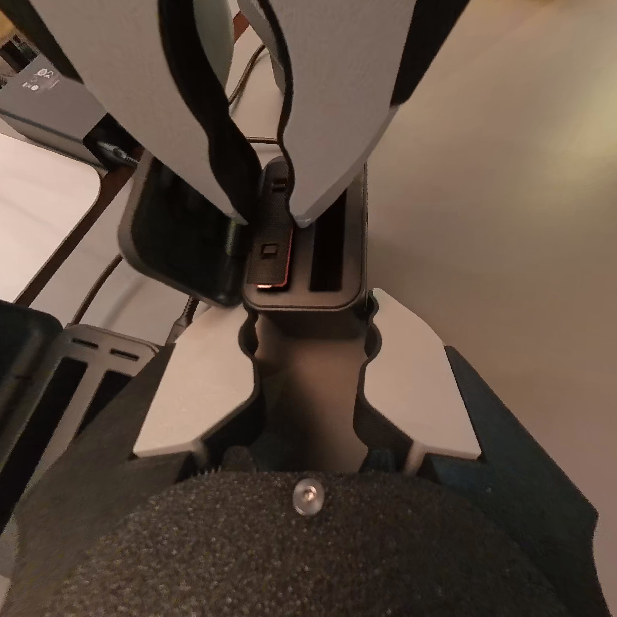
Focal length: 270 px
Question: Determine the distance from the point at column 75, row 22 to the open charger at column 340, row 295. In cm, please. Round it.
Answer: Approximately 9 cm.

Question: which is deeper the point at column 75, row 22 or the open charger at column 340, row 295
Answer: The open charger at column 340, row 295 is more distant.

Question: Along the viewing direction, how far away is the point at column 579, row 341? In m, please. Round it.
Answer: About 0.13 m from the camera.

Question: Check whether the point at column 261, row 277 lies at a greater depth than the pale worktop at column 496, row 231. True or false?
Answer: false

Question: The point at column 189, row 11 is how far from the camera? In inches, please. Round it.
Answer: The camera is 2 in from the point at column 189, row 11.

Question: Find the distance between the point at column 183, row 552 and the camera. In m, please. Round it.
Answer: It's roughly 0.04 m from the lens.

